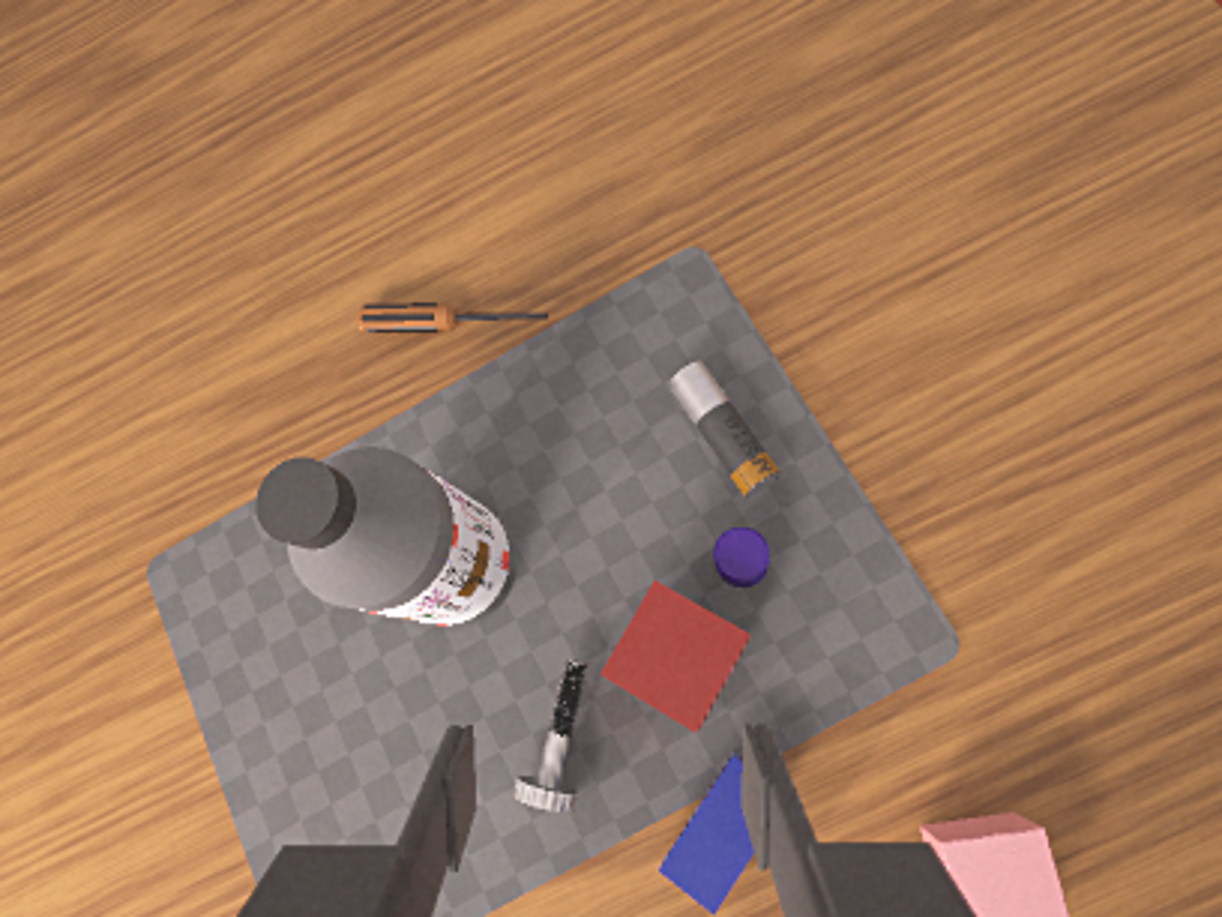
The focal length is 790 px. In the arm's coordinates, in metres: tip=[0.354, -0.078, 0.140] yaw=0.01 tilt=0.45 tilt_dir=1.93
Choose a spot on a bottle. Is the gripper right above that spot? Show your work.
Bottle: at (387, 537)
Spot straight below the gripper: (700, 710)
Error right in the picture ≈ -0.108 m
Error up in the picture ≈ 0.064 m
Picture right, in the arm's axes = (cos(yaw), sin(yaw)) = (cos(0.01), sin(0.01)) = (1.000, 0.010)
Picture up, in the arm's axes = (-sin(yaw), cos(yaw)) = (-0.010, 1.000)
Move = error right × picture right + error up × picture up = -0.108 × (1.000, 0.010) + 0.064 × (-0.010, 1.000) = (-0.109, 0.063) m
New position = tip + move = (0.354, -0.078) + (-0.109, 0.063) = (0.245, -0.015) m
Length of the move = √((-0.109)² + 0.063²) = 0.126 m
Lined up (within 0.02 m)? 0.126 ≥ 0.02, so no
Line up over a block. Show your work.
Block: at (714, 843)
Spot straight below the gripper: (700, 710)
Error right in the picture ≈ 0.002 m
Error up in the picture ≈ -0.056 m
Picture right, in the arm's axes = (cos(yaw), sin(yaw)) = (cos(0.01), sin(0.01)) = (1.000, 0.010)
Picture up, in the arm's axes = (-sin(yaw), cos(yaw)) = (-0.010, 1.000)
Move = error right × picture right + error up × picture up = 0.002 × (1.000, 0.010) + (-0.056) × (-0.010, 1.000) = (0.003, -0.056) m
New position = tip + move = (0.354, -0.078) + (0.003, -0.056) = (0.357, -0.134) m
Length of the move = √(0.003² + (-0.056)²) = 0.056 m
Lined up before the move (within 0.02 m)? 0.056 ≥ 0.02, so no
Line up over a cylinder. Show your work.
Cylinder: at (741, 555)
Spot straight below the gripper: (700, 710)
Error right in the picture ≈ 0.020 m
Error up in the picture ≈ 0.068 m
Picture right, in the arm's axes = (cos(yaw), sin(yaw)) = (cos(0.01), sin(0.01)) = (1.000, 0.010)
Picture up, in the arm's axes = (-sin(yaw), cos(yaw)) = (-0.010, 1.000)
Move = error right × picture right + error up × picture up = 0.020 × (1.000, 0.010) + 0.068 × (-0.010, 1.000) = (0.019, 0.068) m
New position = tip + move = (0.354, -0.078) + (0.019, 0.068) = (0.373, -0.010) m
Length of the move = √(0.019² + 0.068²) = 0.071 m
Lined up before the move (within 0.02 m)? 0.071 ≥ 0.02, so no
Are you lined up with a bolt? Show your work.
Bolt: at (558, 750)
Spot straight below the gripper: (700, 710)
Error right in the picture ≈ -0.068 m
Error up in the picture ≈ -0.018 m
Picture right, in the arm's axes = (cos(yaw), sin(yaw)) = (cos(0.01), sin(0.01)) = (1.000, 0.010)
Picture up, in the arm's axes = (-sin(yaw), cos(yaw)) = (-0.010, 1.000)
Move = error right × picture right + error up × picture up = -0.068 × (1.000, 0.010) + (-0.018) × (-0.010, 1.000) = (-0.068, -0.019) m
New position = tip + move = (0.354, -0.078) + (-0.068, -0.019) = (0.286, -0.097) m
Length of the move = √((-0.068)² + (-0.019)²) = 0.071 m
Lined up (within 0.02 m)? 0.071 ≥ 0.02, so no
